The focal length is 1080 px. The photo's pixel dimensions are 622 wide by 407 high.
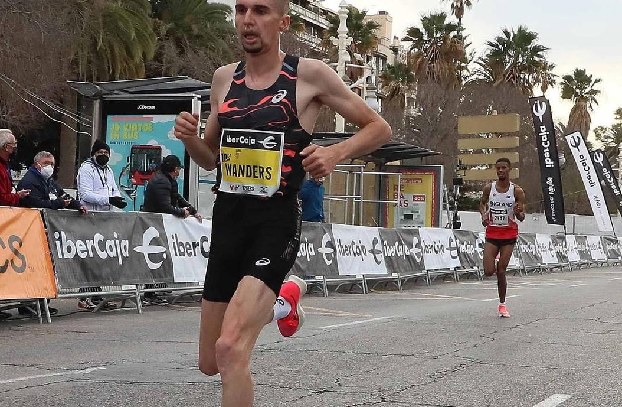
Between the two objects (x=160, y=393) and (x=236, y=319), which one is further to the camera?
(x=160, y=393)

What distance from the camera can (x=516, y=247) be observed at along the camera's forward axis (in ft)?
97.9

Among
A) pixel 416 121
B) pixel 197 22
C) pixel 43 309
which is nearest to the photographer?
pixel 43 309

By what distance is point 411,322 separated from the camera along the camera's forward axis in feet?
42.2

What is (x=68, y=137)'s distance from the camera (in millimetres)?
42557

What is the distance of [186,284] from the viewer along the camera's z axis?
597 inches

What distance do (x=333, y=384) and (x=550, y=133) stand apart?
33.2 m

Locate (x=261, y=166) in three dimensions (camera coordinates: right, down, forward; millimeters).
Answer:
(-197, -146, 4356)

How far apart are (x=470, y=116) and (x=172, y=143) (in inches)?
1085

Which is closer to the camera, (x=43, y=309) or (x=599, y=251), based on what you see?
(x=43, y=309)

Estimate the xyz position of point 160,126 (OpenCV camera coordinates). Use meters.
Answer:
(-2.84, -1.47, 20.86)

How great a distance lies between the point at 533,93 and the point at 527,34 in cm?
344

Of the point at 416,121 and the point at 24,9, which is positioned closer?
the point at 24,9

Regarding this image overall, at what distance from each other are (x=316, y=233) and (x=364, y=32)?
40584 millimetres

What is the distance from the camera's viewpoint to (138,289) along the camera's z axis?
14157 mm

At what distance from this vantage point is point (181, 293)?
50.6ft

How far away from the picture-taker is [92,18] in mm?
35480

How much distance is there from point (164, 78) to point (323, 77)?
720 inches

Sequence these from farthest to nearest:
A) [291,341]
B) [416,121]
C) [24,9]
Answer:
[416,121] → [24,9] → [291,341]

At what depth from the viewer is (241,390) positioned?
13.7ft

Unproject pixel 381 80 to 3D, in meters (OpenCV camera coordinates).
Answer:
(4.23, -7.40, 64.62)

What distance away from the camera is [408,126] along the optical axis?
5623 centimetres

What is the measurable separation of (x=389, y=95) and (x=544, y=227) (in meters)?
15.6
